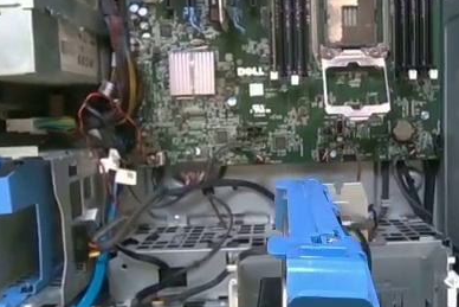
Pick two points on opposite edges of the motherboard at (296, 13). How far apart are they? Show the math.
Real span: about 31.1 cm
Opposite edges: (128, 17), (439, 11)
Span in pixels = sqrt((439 - 128)^2 + (17 - 11)^2) = 311 px
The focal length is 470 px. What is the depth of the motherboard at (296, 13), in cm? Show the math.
Distance = focal length * real span / span in pixels = 470 * 31.1 / 311 = 47.0 cm
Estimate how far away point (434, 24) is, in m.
0.475
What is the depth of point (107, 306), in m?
0.372
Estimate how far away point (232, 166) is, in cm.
49.2
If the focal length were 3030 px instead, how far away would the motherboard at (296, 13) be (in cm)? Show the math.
Distance = focal length * real span / span in pixels = 3030 * 31.1 / 311 = 303.0 cm
